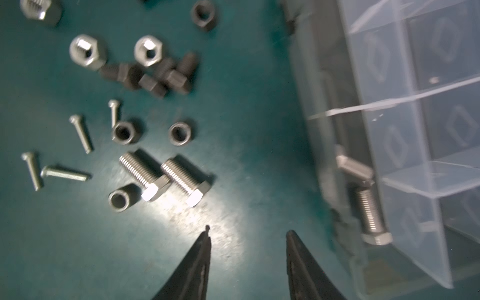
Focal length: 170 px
Hey, could you tell me where the silver screw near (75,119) sits relative to the gripper camera? Give me x, y, z in inches, with the axes defined as x right, y up, z backward. [-6.8, 1.0, -6.6]
What is the position of the silver bolt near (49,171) in inches, measured from the camera along the axes x right, y up, z backward? [-8.0, -1.0, -6.7]
